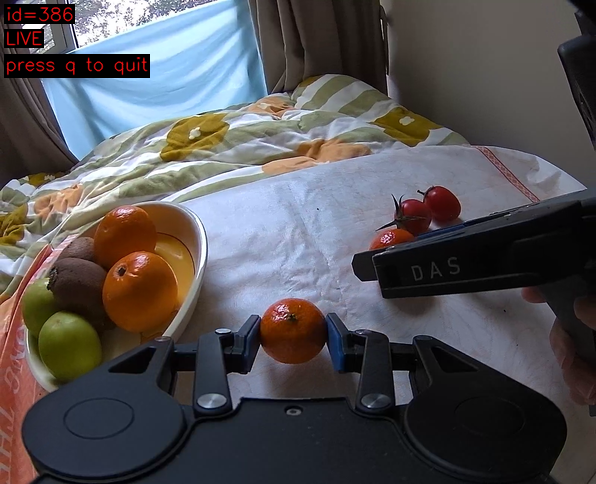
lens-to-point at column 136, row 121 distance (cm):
116.5
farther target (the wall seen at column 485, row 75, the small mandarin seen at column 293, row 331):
wall
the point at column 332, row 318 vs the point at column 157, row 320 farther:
point at column 157, row 320
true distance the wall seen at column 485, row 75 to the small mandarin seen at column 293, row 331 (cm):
103.0
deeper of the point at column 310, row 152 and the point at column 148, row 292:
point at column 310, row 152
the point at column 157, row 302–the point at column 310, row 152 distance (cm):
64.3
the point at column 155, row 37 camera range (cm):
90.5
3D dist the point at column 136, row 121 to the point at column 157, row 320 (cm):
146.0
